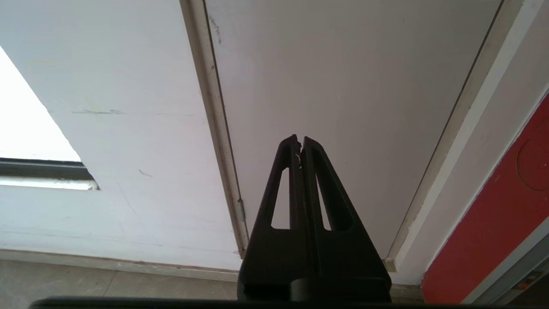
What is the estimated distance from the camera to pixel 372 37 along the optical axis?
516mm

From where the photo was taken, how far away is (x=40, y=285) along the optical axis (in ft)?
3.967

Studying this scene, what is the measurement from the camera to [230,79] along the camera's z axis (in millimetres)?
603

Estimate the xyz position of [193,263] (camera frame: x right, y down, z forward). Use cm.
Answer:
(-34.0, 43.7, 114.3)

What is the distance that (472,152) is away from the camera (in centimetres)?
62.3

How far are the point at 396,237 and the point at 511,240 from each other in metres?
0.372

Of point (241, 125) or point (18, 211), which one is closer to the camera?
point (241, 125)

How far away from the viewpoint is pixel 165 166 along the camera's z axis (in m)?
0.766

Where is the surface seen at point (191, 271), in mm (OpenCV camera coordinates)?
(-355, 480, 1166)

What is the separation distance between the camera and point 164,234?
39.93 inches

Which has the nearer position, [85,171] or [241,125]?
[241,125]

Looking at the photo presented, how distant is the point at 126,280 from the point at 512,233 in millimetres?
1353

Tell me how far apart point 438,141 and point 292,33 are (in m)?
0.420

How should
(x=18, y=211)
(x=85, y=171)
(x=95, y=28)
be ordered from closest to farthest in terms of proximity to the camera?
1. (x=95, y=28)
2. (x=85, y=171)
3. (x=18, y=211)

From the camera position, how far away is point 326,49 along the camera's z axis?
538 millimetres

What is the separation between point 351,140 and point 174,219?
63.5cm

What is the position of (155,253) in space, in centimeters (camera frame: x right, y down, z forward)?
(-48.7, 38.8, 112.2)

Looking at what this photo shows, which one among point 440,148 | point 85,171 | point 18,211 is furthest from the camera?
point 18,211

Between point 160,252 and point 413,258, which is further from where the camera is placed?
point 160,252

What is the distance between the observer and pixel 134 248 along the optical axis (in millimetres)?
1113

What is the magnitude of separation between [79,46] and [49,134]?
439 millimetres

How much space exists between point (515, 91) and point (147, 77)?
28.46 inches

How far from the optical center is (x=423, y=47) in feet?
1.695
